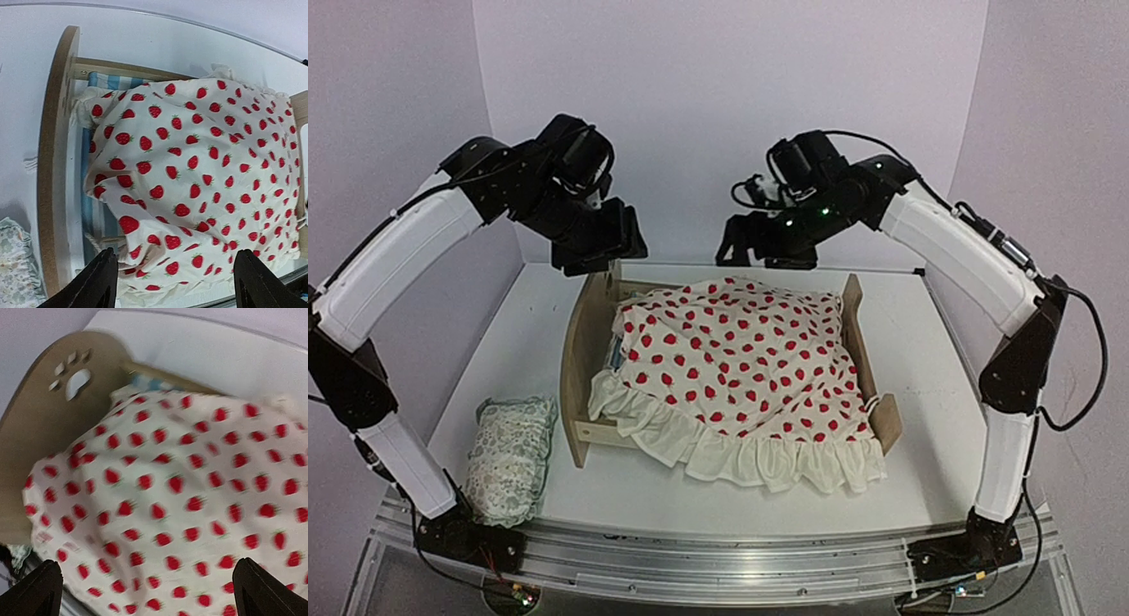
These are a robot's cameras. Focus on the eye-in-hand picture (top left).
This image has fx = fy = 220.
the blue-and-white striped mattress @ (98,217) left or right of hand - Left
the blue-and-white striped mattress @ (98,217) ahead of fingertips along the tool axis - 6 in
